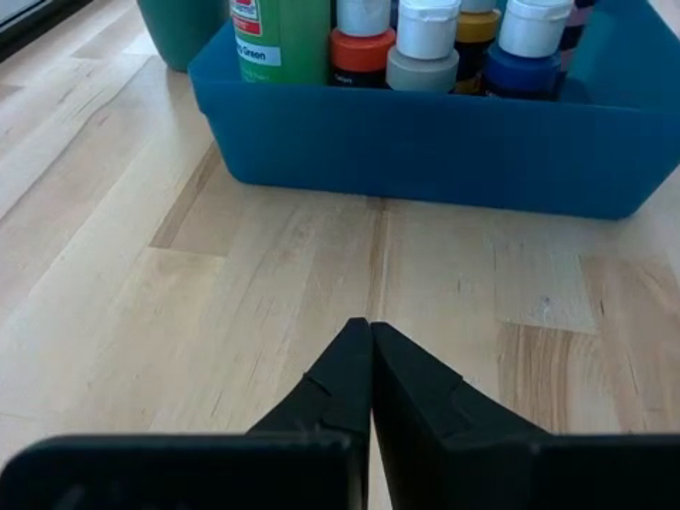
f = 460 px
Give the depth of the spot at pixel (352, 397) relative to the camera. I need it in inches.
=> About 3 inches.
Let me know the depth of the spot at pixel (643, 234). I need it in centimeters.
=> About 25 centimeters.
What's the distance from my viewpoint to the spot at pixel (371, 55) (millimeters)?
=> About 227 millimeters.
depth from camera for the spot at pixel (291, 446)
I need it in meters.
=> About 0.03 meters.
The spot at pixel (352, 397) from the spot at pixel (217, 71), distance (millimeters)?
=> About 221 millimeters.
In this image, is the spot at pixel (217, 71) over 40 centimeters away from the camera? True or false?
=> False.
